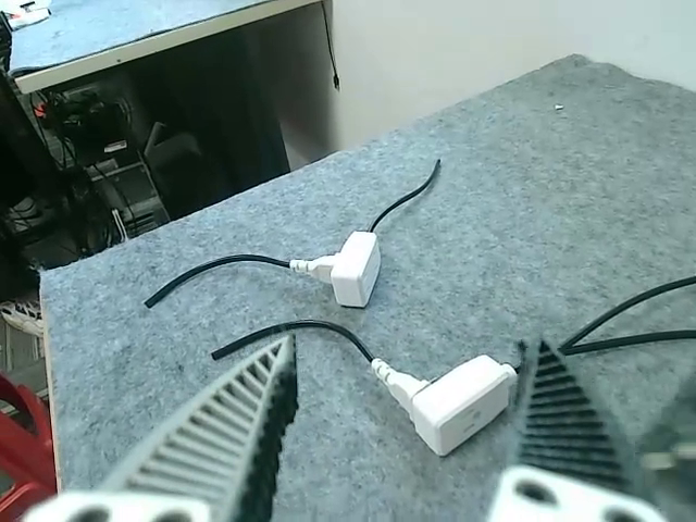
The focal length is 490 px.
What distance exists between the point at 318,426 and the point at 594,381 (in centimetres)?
14.7

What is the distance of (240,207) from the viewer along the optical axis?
0.41m

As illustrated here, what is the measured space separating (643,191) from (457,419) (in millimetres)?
248

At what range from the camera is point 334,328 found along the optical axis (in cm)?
29.9

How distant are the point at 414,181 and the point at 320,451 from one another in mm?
239

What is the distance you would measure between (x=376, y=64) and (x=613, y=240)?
2.096 ft

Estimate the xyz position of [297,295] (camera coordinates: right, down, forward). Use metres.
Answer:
(-0.033, 0.022, 0.330)

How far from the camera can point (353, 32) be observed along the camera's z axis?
2.876 feet

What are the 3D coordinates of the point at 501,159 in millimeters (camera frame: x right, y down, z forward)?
(131, -86, 413)

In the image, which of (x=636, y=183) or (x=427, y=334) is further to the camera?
(x=636, y=183)

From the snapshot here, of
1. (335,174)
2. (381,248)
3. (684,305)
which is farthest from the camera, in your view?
(335,174)

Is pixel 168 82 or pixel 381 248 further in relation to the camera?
pixel 168 82

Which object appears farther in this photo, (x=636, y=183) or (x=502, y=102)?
(x=502, y=102)

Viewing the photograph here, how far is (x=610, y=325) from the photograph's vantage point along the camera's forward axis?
283 millimetres

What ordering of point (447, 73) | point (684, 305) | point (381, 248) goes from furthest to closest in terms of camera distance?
point (447, 73)
point (381, 248)
point (684, 305)

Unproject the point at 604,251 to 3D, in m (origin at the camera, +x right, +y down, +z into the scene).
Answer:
(0.170, -0.007, 0.325)

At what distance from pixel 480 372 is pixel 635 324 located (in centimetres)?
10.9

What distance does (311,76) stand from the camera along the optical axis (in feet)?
3.60

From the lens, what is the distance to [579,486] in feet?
0.25

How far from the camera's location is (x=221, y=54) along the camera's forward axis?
1003 mm

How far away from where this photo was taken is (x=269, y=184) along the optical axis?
0.43 meters

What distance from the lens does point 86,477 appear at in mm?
255

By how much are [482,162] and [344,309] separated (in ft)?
0.62
